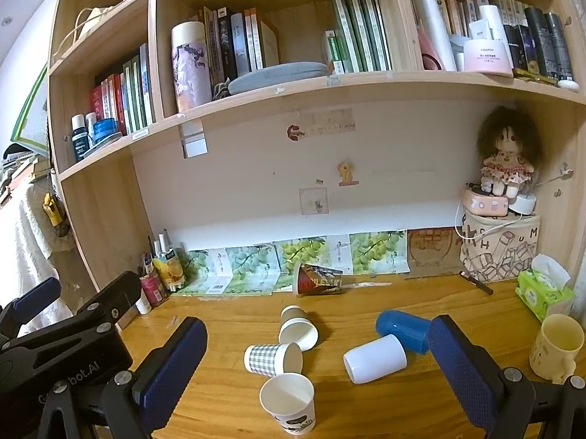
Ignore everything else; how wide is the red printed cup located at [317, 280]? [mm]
68 millimeters.
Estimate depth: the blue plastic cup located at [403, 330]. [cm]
42.2 centimeters.
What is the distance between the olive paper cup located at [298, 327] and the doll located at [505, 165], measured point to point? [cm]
58.1 centimeters.
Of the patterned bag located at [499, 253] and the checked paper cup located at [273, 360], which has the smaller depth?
The checked paper cup.
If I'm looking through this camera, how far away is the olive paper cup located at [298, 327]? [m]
0.477 meters.
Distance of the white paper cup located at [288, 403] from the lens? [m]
0.303 meters.
